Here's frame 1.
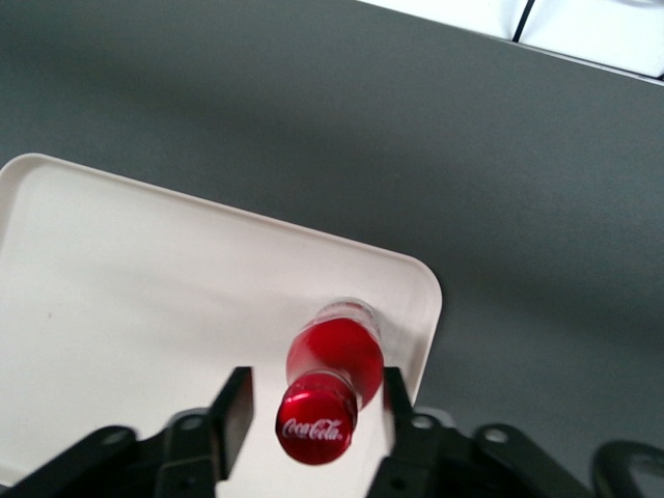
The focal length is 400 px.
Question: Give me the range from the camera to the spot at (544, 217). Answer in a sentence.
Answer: The spot at (544, 217) has a depth from the camera of 31.2 centimetres.

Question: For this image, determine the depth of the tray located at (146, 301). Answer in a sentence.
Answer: From the lens, the tray located at (146, 301) is about 32.9 centimetres away.

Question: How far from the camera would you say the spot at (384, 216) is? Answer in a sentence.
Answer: The z-distance from the camera to the spot at (384, 216) is 31.9 centimetres.

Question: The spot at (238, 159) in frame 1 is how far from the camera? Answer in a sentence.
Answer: The range from the camera to the spot at (238, 159) in frame 1 is 32.8 centimetres.

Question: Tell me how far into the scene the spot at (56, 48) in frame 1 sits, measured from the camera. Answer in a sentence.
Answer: The spot at (56, 48) in frame 1 lies at roughly 34.0 centimetres from the camera.

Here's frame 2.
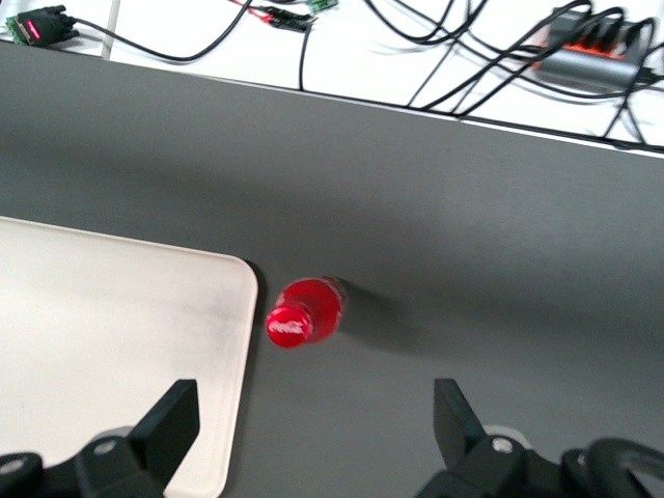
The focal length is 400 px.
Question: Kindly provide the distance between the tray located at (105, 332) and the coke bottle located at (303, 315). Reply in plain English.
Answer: Straight-line distance, the tray located at (105, 332) to the coke bottle located at (303, 315): 31.0 centimetres.

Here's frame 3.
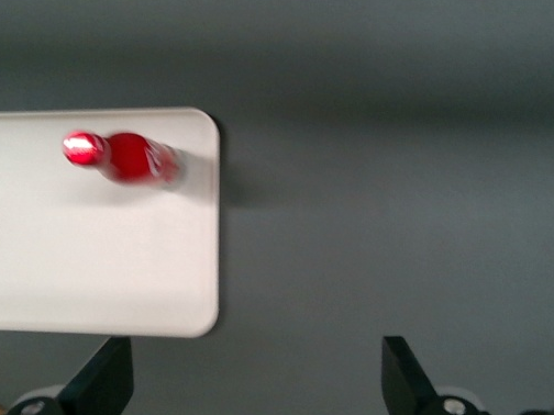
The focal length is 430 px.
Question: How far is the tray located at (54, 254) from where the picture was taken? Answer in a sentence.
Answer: From where the picture was taken, the tray located at (54, 254) is about 52.3 centimetres away.

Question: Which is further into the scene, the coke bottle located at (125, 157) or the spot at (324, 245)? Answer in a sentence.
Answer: Between the coke bottle located at (125, 157) and the spot at (324, 245), the object deeper in the scene is the spot at (324, 245).

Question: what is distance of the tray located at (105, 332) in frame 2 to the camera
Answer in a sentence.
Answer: The camera is separated from the tray located at (105, 332) in frame 2 by 43.8 centimetres.

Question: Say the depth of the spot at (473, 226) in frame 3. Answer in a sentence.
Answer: The camera sees the spot at (473, 226) in frame 3 at a depth of 47.9 centimetres.

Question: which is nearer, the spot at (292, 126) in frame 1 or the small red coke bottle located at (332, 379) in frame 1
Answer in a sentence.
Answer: Of the two, the spot at (292, 126) in frame 1 and the small red coke bottle located at (332, 379) in frame 1, the one nearest the camera is the small red coke bottle located at (332, 379) in frame 1.

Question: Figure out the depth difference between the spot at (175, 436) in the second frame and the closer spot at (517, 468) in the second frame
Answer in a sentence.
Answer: The distance from the camera to the spot at (175, 436) in the second frame exceeds that to the spot at (517, 468) in the second frame by 3.4 centimetres.

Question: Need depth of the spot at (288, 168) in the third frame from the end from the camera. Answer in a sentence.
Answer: The spot at (288, 168) in the third frame from the end has a depth from the camera of 32.5 centimetres.

